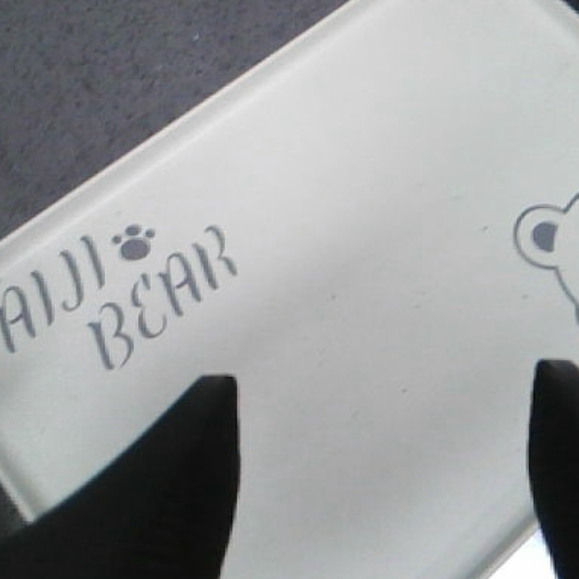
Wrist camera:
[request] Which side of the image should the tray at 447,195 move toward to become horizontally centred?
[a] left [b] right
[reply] [a] left
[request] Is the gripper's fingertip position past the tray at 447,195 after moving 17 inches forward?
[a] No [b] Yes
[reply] [b] Yes
